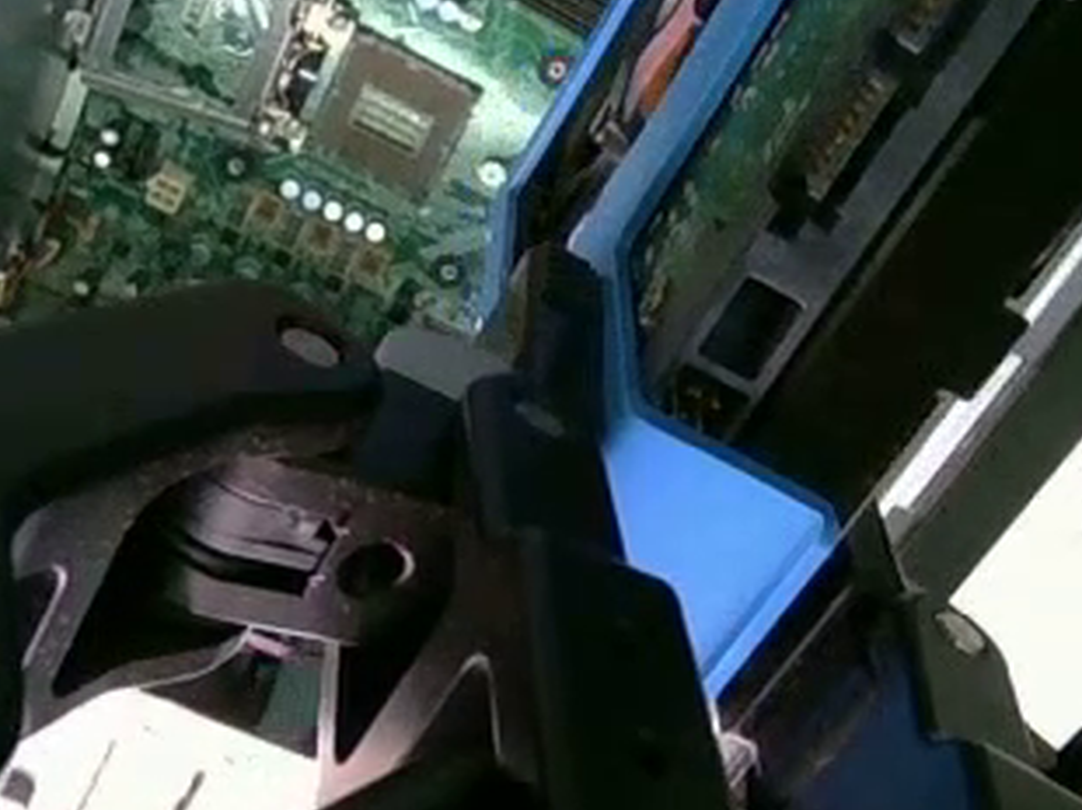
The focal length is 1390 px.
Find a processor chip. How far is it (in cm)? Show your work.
Location: (392, 116)
Opposite edges: (333, 86), (451, 145)
Span in pixels = sqrt((451 - 333)^2 + (145 - 86)^2) = 132 px
Actual span ≈ 4.0 cm
Depth = focal length * actual span / span in pixels = 1390 * 4.0 / 132 = 42.1 cm
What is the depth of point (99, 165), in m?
0.43
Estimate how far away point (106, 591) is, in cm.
10.2
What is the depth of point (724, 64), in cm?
15.1
